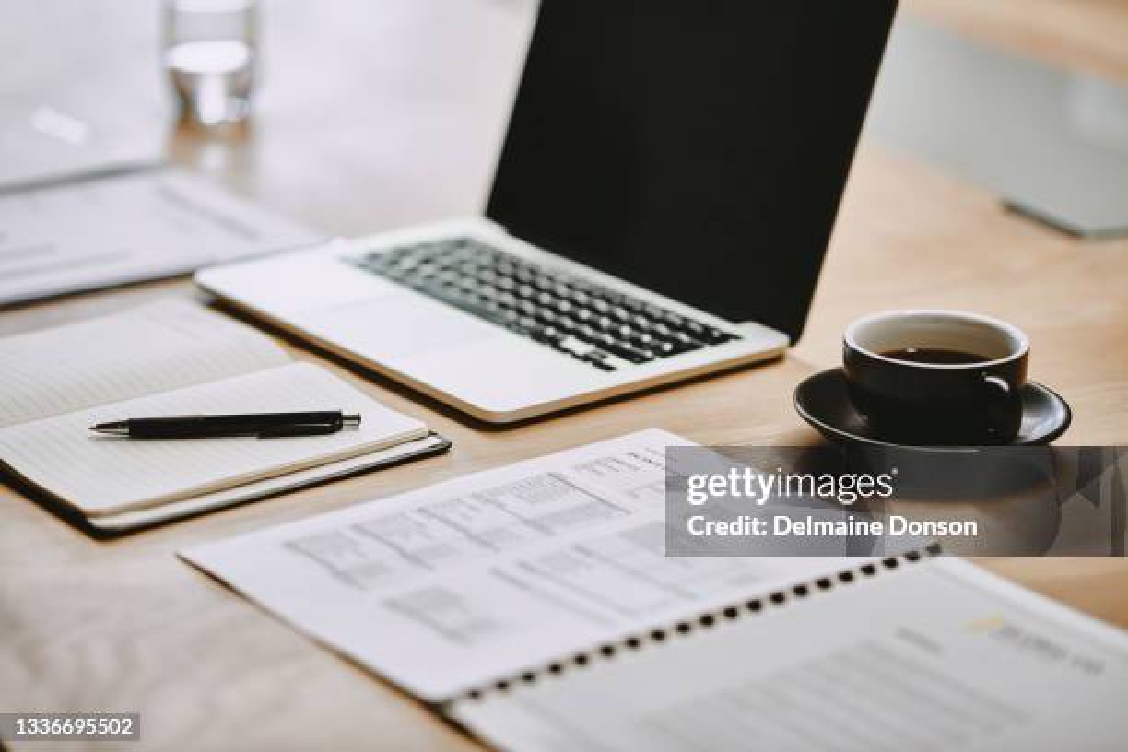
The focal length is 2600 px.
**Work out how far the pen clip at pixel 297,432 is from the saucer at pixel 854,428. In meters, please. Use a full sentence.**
The distance of the pen clip at pixel 297,432 from the saucer at pixel 854,428 is about 0.28 m.

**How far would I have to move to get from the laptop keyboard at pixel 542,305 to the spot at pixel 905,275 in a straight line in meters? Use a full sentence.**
From the laptop keyboard at pixel 542,305 to the spot at pixel 905,275 it is 0.26 m.

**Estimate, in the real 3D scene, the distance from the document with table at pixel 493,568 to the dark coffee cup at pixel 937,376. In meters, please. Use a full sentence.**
Measured in 3D, the distance from the document with table at pixel 493,568 to the dark coffee cup at pixel 937,376 is 0.25 m.

